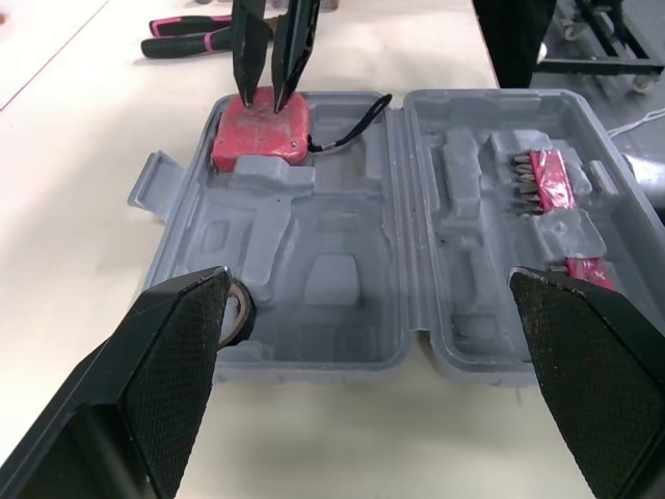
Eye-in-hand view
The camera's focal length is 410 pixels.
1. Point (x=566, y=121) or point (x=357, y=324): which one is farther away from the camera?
Point (x=566, y=121).
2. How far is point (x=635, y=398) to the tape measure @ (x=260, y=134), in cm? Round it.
23 centimeters.
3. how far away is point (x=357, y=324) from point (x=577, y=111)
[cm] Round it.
21 centimeters.
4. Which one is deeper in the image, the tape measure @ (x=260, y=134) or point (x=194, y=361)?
The tape measure @ (x=260, y=134).
